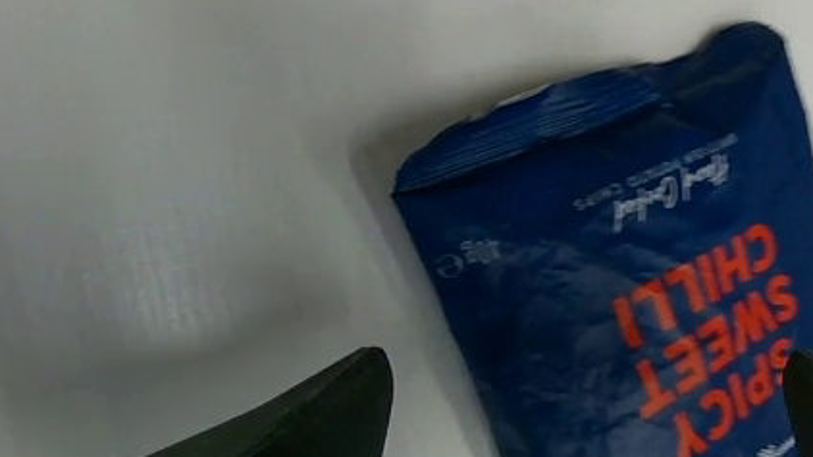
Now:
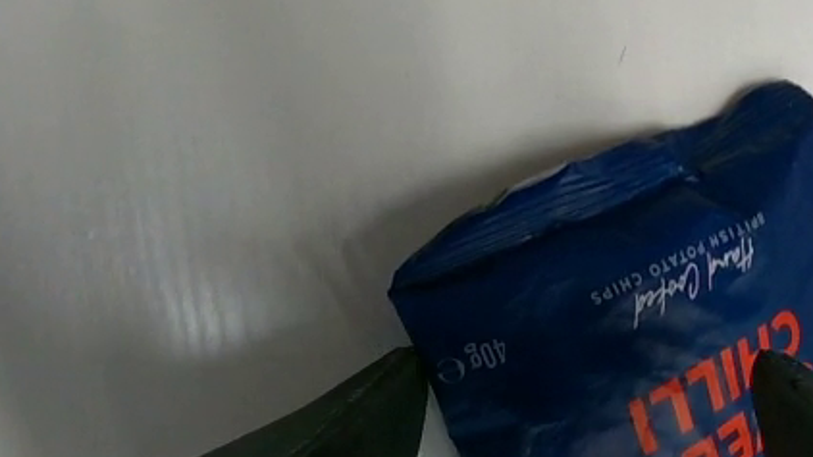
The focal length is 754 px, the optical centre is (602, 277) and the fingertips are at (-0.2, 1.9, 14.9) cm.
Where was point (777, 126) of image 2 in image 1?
[747, 60]
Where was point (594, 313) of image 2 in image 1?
[579, 218]
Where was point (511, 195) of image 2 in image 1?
[499, 109]
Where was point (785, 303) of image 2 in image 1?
[759, 217]
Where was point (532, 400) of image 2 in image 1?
[524, 293]
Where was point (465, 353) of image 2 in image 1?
[461, 250]
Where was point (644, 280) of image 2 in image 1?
[624, 190]
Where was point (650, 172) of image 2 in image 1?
[628, 97]
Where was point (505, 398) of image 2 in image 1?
[499, 291]
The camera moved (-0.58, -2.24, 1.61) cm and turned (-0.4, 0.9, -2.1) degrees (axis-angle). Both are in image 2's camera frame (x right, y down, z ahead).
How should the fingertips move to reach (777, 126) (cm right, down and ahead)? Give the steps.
Same point in image 1: (747, 60)
Lens distortion: small
Corrected for the turn = (747, 60) rotated by (0.4, -0.9, 2.1) degrees = (743, 60)
Disparity in y = 60 - 126 = -66 px
Pixels from centre = 60 - 277 = -217 px
Depth = (focal length * move down - pixels from centre * move ahead) / disparity = (754 * (-2.24) - (-217) * 1.61) / (-66) = (-1688.96 - (-349.37)) / (-66) = -1339.59 / (-66) = 20.3 cm
Right of the camera = (x - centre x) * depth / focal length = (777 - 602) * 20.3 / 754 = 4.7 cm
Down from the camera = (y - centre y) * depth / focal length = (126 - 277) * 20.3 / 754 = -4.1 cm
Offset = (right, down, depth) - fingertips = (4.7, -4.1, 20.3) - (-0.2, 1.9, 14.9) = (4.9, -6.0, 5.4) cm
Between the fingers? no
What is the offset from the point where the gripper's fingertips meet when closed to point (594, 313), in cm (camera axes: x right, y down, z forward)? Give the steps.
Same point in image 1: (579, 218)
Lens distortion: small
Corrected for the turn = (579, 218) rotated by (0.4, -0.9, 2.1) degrees = (569, 212)
Disparity in y = 212 - 313 = -101 px
Pixels from centre = 212 - 277 = -65 px
Depth = (focal length * move down - pixels from centre * move ahead) / disparity = (754 * (-2.24) - (-65) * 1.61) / (-101) = (-1688.96 - (-104.65)) / (-101) = -1584.31 / (-101) = 15.7 cm
Right of the camera = (x - centre x) * depth / focal length = (594 - 602) * 15.7 / 754 = -0.2 cm
Down from the camera = (y - centre y) * depth / focal length = (313 - 277) * 15.7 / 754 = 0.7 cm
Offset = (right, down, depth) - fingertips = (-0.2, 0.7, 15.7) - (-0.2, 1.9, 14.9) = (0.0, -1.2, 0.8) cm
Between the fingers? maybe
